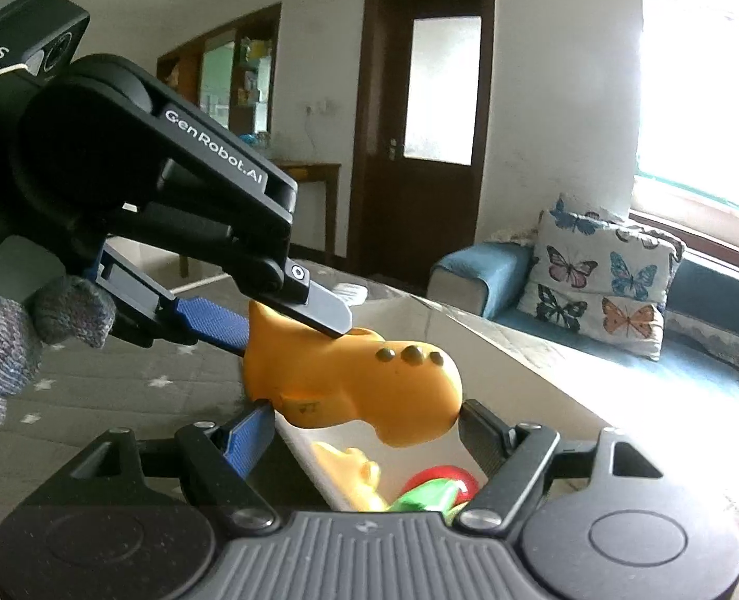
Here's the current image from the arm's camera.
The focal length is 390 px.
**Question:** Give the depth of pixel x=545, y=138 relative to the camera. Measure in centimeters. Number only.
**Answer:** 164.4

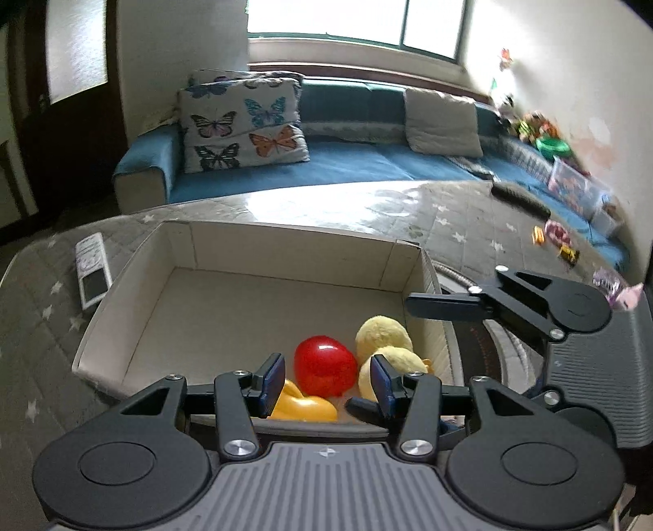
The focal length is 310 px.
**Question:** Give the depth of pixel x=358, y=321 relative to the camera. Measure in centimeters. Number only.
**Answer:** 30.5

